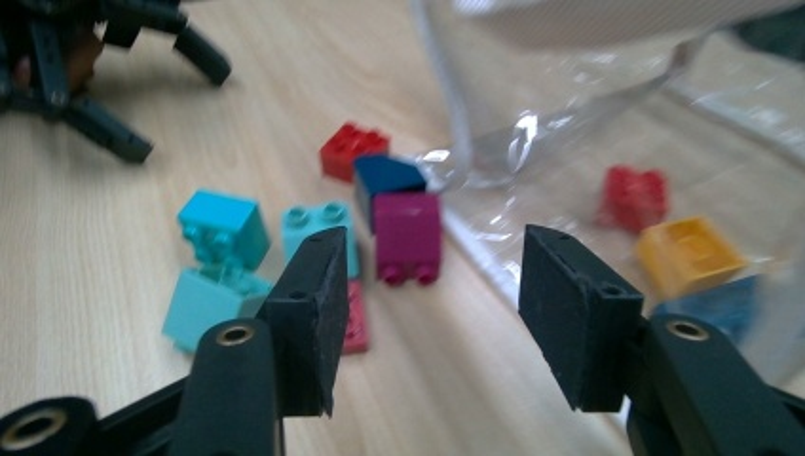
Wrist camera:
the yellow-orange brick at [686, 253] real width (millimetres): 39
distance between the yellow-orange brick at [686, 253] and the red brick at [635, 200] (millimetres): 36
